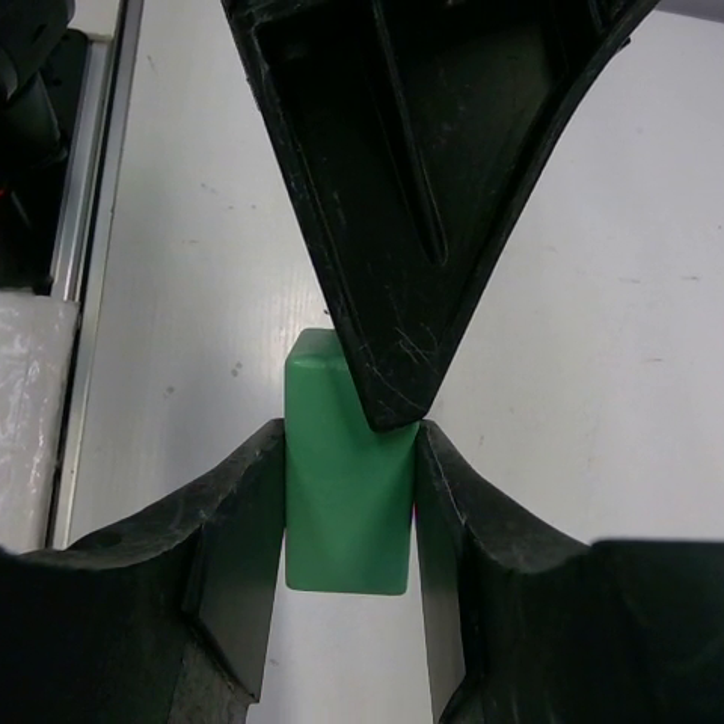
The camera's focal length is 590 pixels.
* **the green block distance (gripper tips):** 1.6 centimeters
